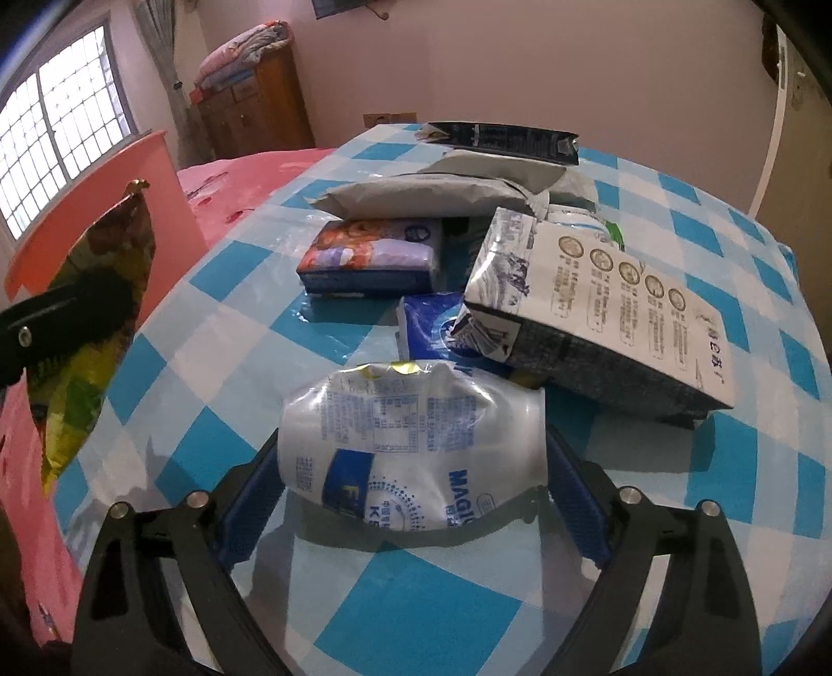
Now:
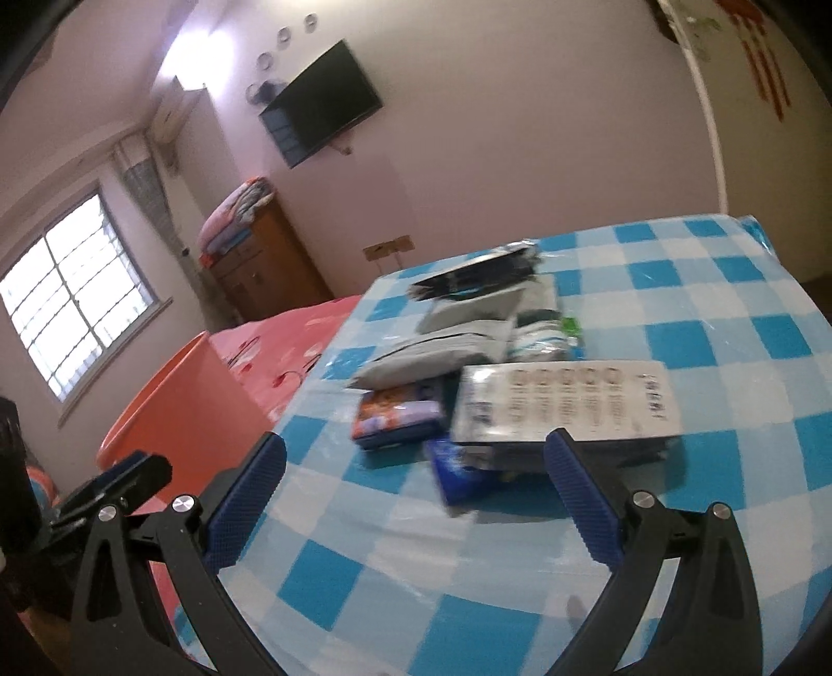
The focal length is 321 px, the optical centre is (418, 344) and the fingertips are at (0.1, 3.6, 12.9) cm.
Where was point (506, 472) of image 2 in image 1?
[524, 373]
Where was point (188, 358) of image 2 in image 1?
[128, 149]
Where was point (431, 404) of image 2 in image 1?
[422, 249]
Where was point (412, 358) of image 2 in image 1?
[414, 182]
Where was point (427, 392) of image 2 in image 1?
[420, 233]
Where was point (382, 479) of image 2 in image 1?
[325, 339]
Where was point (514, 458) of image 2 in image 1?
[546, 356]
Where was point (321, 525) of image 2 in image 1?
[228, 390]
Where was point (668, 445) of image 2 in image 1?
[706, 417]
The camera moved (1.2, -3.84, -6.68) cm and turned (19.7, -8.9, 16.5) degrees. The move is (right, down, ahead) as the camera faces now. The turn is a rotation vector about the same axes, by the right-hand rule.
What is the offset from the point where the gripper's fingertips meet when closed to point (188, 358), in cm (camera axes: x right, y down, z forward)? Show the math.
Same point in image 1: (128, 149)
Lens distortion: too large to triangulate
Depth by eye ≈ 25.9 cm
Right of the camera ≈ -22.9 cm
Down from the camera ≈ 1.4 cm
From the fingertips = (right, down, depth) - fingertips = (-22.9, 1.4, 25.9) - (0.1, 3.6, 12.9) = (-23.0, -2.2, 13.0) cm
If I closed now, would that point be between the fingertips? no
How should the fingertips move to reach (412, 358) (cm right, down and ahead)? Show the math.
Same point in image 1: (414, 182)
Lens distortion: too large to triangulate
Depth by eye ≈ 23.7 cm
Right of the camera = (x - centre x) × depth / focal length = (412 - 418) × 23.7 / 321 = -0.4 cm
Down from the camera = (y - centre y) × depth / focal length = (358 - 344) × 23.7 / 321 = 1.0 cm
From the fingertips = (right, down, depth) - fingertips = (-0.4, 1.0, 23.7) - (0.1, 3.6, 12.9) = (-0.5, -2.6, 10.8) cm
If I closed now, would that point be between the fingertips? no
